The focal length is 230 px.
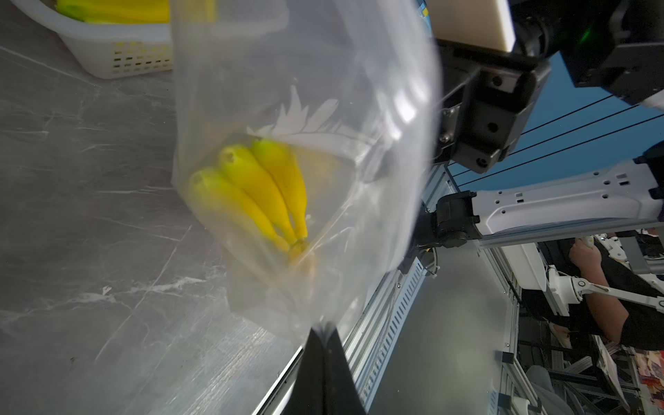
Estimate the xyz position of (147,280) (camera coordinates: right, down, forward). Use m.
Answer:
(-0.183, 0.074, 0.239)

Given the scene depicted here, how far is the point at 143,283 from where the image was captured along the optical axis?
9.33 inches

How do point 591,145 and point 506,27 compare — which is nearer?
point 506,27

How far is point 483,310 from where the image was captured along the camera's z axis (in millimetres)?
655

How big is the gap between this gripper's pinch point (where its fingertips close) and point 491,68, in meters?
0.172

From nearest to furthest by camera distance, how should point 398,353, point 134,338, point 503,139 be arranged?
1. point 503,139
2. point 134,338
3. point 398,353

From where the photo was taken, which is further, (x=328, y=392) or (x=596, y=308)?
(x=596, y=308)

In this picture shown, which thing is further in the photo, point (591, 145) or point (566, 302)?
point (566, 302)

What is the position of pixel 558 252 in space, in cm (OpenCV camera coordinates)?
(107.7, 21.0, 107.2)

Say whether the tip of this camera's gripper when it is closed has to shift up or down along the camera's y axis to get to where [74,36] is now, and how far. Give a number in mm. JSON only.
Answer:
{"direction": "up", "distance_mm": 165}

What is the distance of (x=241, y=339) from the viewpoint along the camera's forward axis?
0.276 m

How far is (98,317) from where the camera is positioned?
0.212m

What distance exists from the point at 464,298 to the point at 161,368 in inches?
25.88

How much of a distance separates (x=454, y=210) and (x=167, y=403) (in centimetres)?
48.6

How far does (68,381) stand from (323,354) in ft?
0.851

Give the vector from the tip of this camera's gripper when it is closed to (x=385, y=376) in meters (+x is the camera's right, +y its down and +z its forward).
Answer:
(0.101, 0.220, 0.294)

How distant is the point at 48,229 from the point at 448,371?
66.2 centimetres

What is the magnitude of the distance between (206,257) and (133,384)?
0.121 m

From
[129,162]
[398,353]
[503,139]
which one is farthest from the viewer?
[398,353]

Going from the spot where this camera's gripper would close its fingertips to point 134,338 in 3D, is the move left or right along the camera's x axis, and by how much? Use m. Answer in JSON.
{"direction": "left", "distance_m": 0.182}

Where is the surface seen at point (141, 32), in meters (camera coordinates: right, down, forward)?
(-0.154, -0.136, 0.196)

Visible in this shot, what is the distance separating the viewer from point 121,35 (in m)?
0.186

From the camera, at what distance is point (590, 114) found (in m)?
0.499

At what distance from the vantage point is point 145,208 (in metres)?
0.254

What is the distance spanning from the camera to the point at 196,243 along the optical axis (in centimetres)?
27.4

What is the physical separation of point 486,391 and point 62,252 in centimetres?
81.1

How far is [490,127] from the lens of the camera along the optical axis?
0.163 meters
